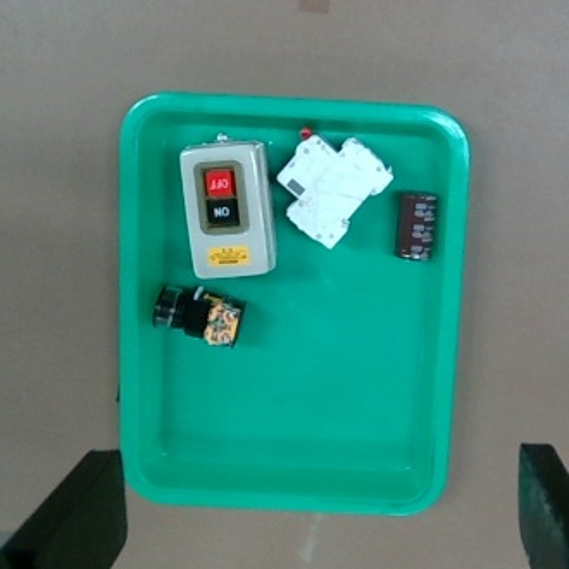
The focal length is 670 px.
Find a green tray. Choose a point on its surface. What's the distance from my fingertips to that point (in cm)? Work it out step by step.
Where the fingertips would meet: at (325, 460), depth: about 16.4 cm
Green tray: at (325, 411), depth: about 55.9 cm
Ahead = object depth - fingertip depth = 55.9 - 16.4 = 39.5 cm
Right of the fingertips: about -2.5 cm
Down from the fingertips: about 10.8 cm
Straight-line distance = sqrt(ahead^2 + right^2 + down^2) = sqrt(39.5^2 + (-2.5)^2 + 10.8^2) = 41.0 cm
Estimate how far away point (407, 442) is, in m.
0.562
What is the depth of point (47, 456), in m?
0.569
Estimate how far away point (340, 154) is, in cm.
49.3
